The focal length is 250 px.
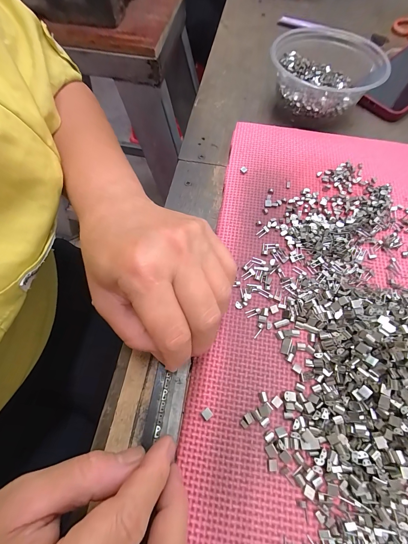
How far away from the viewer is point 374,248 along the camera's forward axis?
234 mm

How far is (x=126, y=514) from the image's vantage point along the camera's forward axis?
0.105m

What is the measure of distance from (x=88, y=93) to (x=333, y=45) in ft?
1.081

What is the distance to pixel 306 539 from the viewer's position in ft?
0.484

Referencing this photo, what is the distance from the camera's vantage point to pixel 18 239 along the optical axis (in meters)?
0.165

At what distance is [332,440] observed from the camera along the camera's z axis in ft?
0.540

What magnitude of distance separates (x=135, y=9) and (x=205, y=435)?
77.9 centimetres

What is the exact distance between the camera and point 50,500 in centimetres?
11.2

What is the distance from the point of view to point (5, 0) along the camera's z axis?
7.75 inches

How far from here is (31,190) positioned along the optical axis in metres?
0.164

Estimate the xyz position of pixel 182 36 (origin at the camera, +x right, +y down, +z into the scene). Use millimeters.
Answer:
(-56, -623, 653)

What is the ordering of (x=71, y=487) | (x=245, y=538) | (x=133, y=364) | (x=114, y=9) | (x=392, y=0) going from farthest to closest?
1. (x=392, y=0)
2. (x=114, y=9)
3. (x=133, y=364)
4. (x=245, y=538)
5. (x=71, y=487)

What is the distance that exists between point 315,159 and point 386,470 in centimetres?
28.7

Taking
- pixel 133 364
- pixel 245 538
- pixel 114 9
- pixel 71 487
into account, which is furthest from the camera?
pixel 114 9

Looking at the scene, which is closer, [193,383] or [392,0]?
[193,383]

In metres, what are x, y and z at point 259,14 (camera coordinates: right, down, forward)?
(0.105, -0.489, 0.469)

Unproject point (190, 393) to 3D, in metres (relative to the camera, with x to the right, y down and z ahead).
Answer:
(-0.010, 0.089, 0.181)

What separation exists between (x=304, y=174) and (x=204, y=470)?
282 millimetres

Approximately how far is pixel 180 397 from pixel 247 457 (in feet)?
0.196

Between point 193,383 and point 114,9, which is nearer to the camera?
point 193,383

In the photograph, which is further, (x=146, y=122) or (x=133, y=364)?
(x=146, y=122)

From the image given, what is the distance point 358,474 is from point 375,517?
22mm

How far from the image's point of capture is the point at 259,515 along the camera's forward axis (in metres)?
0.152
